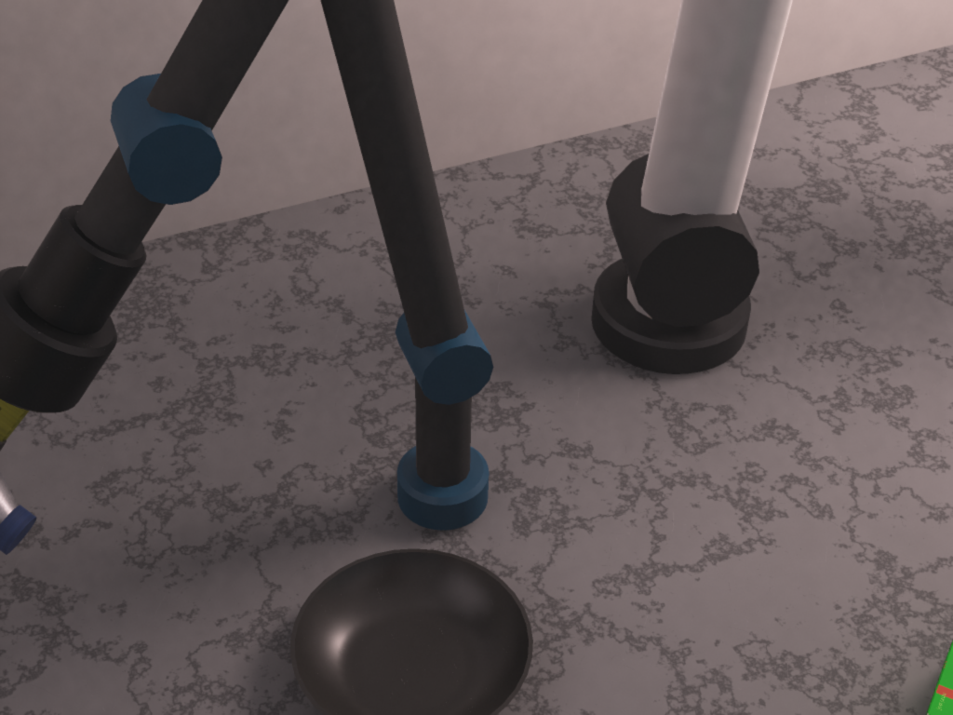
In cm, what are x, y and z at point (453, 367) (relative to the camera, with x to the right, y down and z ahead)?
(-1.5, 0.7, 100.3)

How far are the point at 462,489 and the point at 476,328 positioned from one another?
0.750ft

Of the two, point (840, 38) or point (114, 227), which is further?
point (840, 38)

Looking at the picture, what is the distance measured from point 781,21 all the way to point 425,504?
43.5 centimetres

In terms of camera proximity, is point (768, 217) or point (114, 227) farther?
point (768, 217)

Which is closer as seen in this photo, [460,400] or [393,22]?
[393,22]

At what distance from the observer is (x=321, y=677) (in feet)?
3.24

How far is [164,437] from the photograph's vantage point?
1176 mm

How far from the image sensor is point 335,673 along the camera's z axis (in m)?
1.00

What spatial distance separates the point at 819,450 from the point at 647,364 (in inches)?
6.23

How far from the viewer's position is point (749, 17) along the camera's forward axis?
3.460 feet

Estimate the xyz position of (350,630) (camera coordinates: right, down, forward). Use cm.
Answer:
(-8.7, 18.9, 102.6)

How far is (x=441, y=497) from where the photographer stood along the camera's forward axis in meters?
1.08

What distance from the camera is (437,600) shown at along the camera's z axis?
1.04 meters

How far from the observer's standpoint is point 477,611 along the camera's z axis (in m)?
1.03

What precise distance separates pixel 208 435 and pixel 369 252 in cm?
26.9

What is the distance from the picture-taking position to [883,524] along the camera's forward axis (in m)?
1.12
